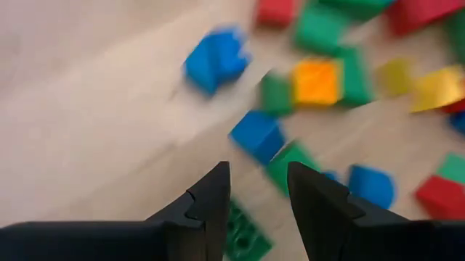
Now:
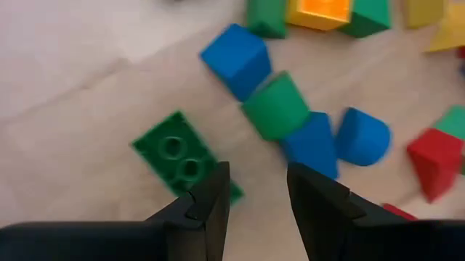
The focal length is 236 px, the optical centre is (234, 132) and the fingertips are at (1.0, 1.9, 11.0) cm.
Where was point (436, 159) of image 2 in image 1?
[443, 203]
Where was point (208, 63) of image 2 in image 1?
[236, 139]
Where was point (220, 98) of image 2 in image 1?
[246, 166]
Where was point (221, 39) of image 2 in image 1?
[243, 121]
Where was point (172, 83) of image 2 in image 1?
[209, 157]
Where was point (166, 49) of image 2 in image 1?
[204, 132]
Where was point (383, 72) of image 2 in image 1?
[378, 132]
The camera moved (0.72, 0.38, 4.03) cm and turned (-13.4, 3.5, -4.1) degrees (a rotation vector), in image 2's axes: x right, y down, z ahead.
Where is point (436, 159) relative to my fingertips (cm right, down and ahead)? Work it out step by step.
Same point in image 1: (443, 203)
Lens distortion: small
Without the rotation = (443, 203) rotated by (13.4, -3.5, 4.1) degrees = (407, 157)
Disparity in x = 407 - 436 = -29 px
Pixels from centre = 407 - 234 = 173 px
Depth = (focal length * move right - pixels from centre * move ahead) / disparity = (236 * 0.72 - 173 * 4.03) / (-29) = (169.92 - 697.19) / (-29) = -527.27 / (-29) = 18.2 cm
Right of the camera ≈ 15.8 cm
Down from the camera ≈ 2.1 cm
From the fingertips = (right, down, depth) - fingertips = (15.8, 2.1, 18.2) - (1.0, 1.9, 11.0) = (14.8, 0.2, 7.2) cm
Would closing now pinch that exact spot? no
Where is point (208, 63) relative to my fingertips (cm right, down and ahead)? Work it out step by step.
Same point in image 1: (236, 139)
Lens distortion: small
Without the rotation = (236, 139) rotated by (13.4, -3.5, 4.1) degrees = (223, 83)
Disparity in y = 83 - 63 = 20 px
Pixels from centre = 83 - 132 = -49 px
Depth = (focal length * move down - pixels from centre * move ahead) / disparity = (236 * 0.38 - (-49) * 4.03) / 20 = (89.68 - (-197.47)) / 20 = 287.15 / 20 = 14.4 cm
Right of the camera = (x - centre x) * depth / focal length = (208 - 234) * 14.4 / 236 = -1.6 cm
Down from the camera = (y - centre y) * depth / focal length = (63 - 132) * 14.4 / 236 = -4.2 cm
From the fingertips = (right, down, depth) - fingertips = (-1.6, -4.2, 14.4) - (1.0, 1.9, 11.0) = (-2.6, -6.1, 3.4) cm
Would closing now pinch that exact spot? no
